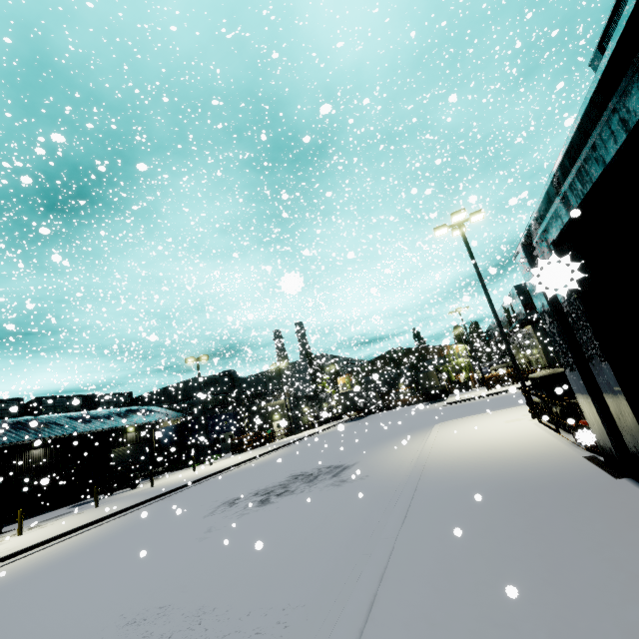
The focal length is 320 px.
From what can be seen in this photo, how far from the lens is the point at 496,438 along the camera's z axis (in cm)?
1146

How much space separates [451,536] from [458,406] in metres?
26.6

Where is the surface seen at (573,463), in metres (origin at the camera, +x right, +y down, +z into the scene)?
(5.69, 3.23, 7.16)

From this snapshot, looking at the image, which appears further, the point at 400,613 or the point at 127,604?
the point at 127,604

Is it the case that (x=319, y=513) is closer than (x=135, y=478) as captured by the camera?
Yes

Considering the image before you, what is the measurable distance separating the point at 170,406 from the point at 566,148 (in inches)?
1826

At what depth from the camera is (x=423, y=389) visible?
4238 cm

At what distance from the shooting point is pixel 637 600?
3.07m

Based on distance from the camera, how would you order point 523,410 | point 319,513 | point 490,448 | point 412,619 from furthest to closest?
point 523,410
point 490,448
point 319,513
point 412,619

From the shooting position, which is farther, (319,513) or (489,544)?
(319,513)

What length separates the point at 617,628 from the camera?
284 cm

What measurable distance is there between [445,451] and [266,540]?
6859 millimetres

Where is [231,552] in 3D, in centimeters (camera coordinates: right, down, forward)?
(-211, 558, 764)

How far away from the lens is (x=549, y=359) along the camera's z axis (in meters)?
35.6

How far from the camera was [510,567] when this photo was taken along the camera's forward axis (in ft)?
13.3

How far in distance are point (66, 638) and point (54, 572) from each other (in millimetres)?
5615

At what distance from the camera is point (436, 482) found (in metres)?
8.18

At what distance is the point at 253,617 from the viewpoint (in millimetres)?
4832

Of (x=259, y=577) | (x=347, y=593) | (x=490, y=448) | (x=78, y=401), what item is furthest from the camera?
(x=490, y=448)

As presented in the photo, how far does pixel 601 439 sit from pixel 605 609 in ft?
15.1

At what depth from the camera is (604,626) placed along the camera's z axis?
114 inches

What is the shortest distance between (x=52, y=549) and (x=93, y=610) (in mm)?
9144

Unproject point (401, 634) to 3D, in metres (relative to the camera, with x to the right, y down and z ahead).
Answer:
(0.87, 3.33, 3.38)
